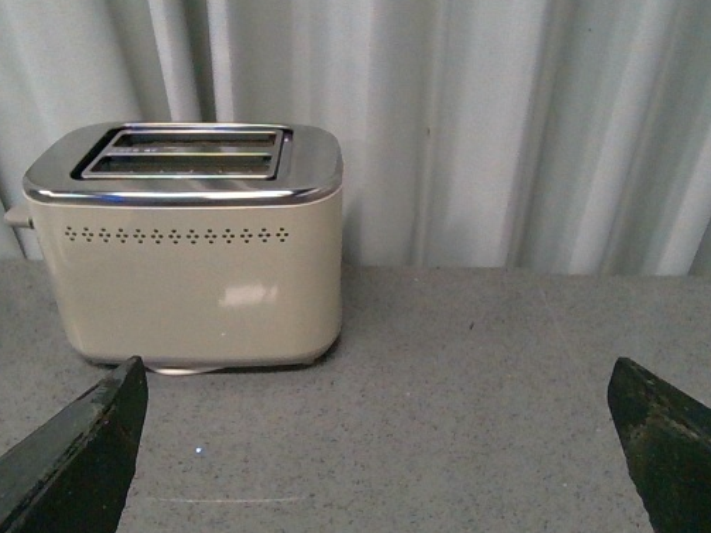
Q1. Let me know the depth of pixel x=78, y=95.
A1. 54.1 centimeters.

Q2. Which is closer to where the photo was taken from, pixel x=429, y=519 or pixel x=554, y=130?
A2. Pixel x=429, y=519.

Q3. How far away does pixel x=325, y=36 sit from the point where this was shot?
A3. 56.7 centimeters.

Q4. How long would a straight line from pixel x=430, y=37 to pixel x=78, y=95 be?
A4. 36.1 centimeters.

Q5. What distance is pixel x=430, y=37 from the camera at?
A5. 57.2 centimeters.

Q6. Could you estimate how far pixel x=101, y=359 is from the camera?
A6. 48.6 centimeters.

